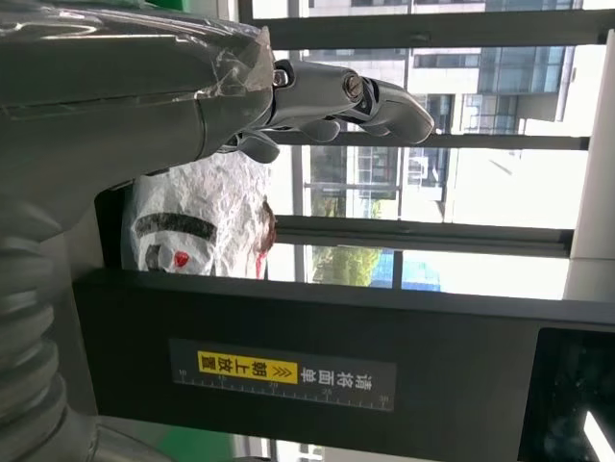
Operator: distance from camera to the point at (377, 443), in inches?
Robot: Around 12.6 in.
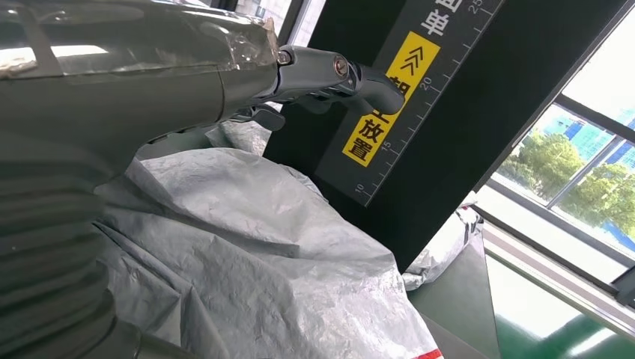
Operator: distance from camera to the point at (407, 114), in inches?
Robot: Around 6.9 in.
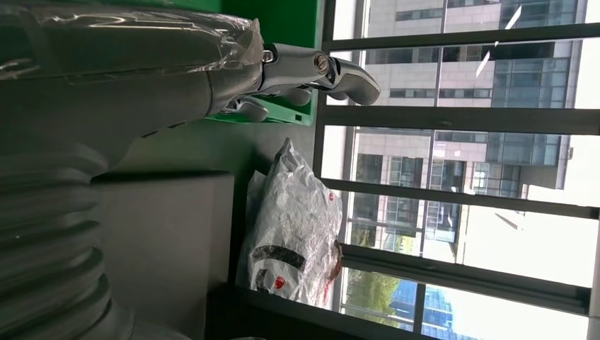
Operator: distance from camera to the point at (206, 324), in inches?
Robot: Around 13.4 in.
